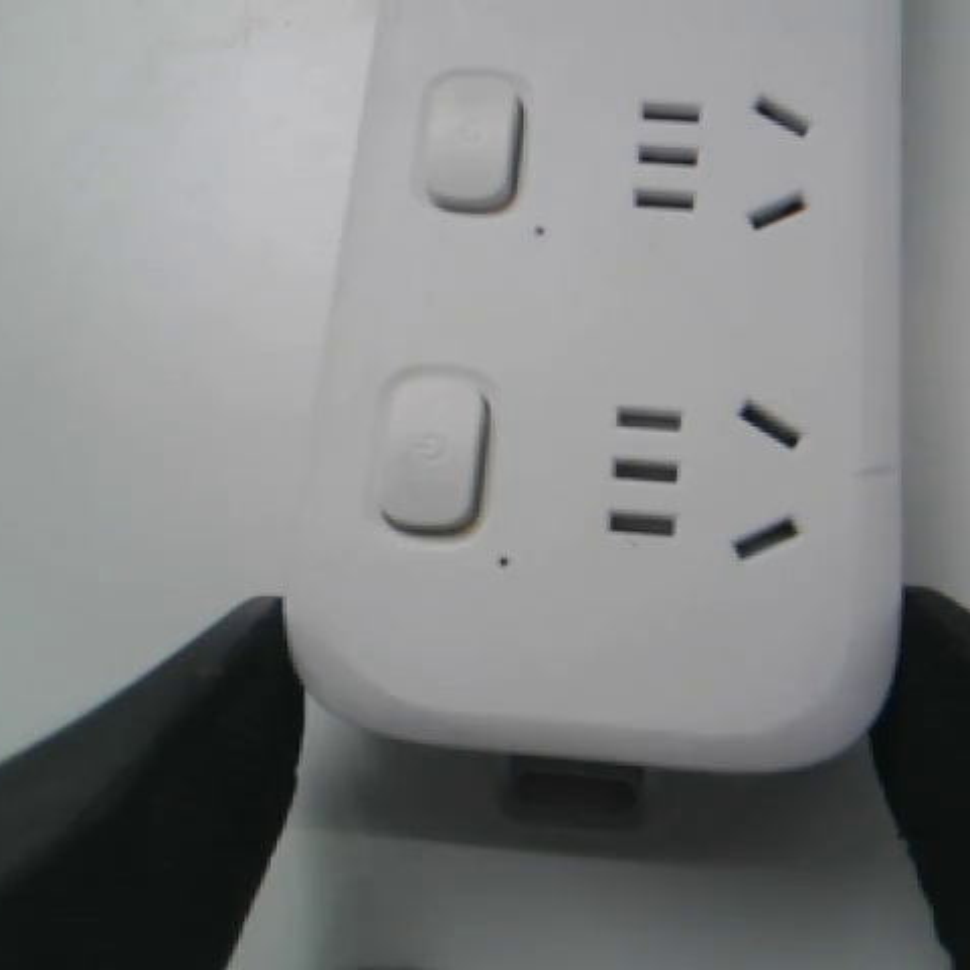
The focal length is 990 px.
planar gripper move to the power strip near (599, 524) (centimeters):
right: 0, up: 3
